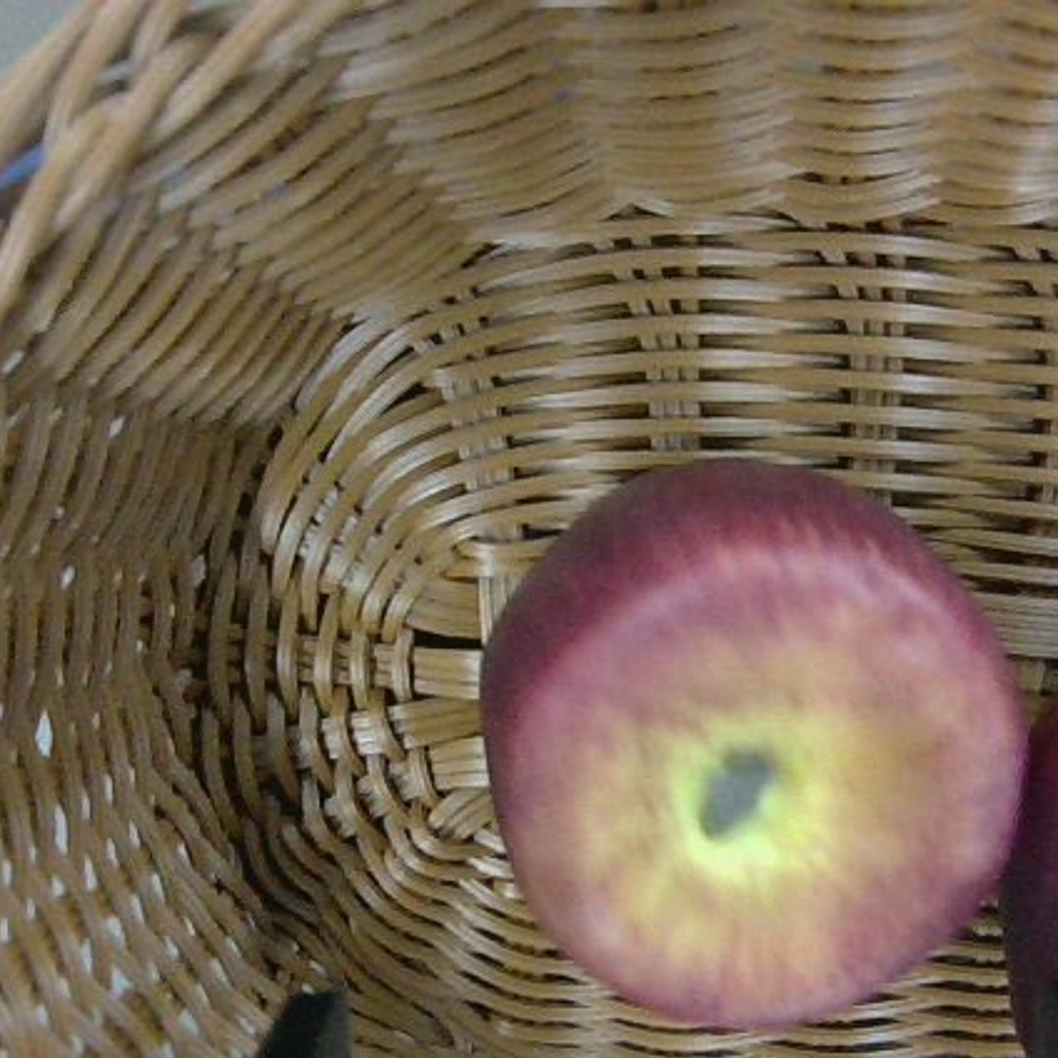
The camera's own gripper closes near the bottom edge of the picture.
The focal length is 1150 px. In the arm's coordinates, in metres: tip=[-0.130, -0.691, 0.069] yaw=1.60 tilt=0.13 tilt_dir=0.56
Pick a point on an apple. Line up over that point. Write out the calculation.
Apple: pixel (757, 717)
Going straight down, the gripper lands at: (645, 856)
Gap right in the image ≈ 0.006 m
Gap up in the image ≈ 0.049 m
Image right, in the arm's axes = (cos(yaw), sin(yaw)) = (cos(1.60), sin(1.60)) = (-0.029, 1.000)
Image up, in the arm's axes = (-sin(yaw), cos(yaw)) = (-1.000, -0.029)
Move = gap right × image right + gap up × image up = 0.006 × (-0.029, 1.000) + 0.049 × (-1.000, -0.029) = (-0.049, 0.005) m
Goal = tip + move = (-0.130, -0.691) + (-0.049, 0.005) = (-0.179, -0.686) m
Length of the move = √((-0.049)² + 0.005²) = 0.049 m
Lined up before moving (within 0.02 m)? 0.049 ≥ 0.02, so no
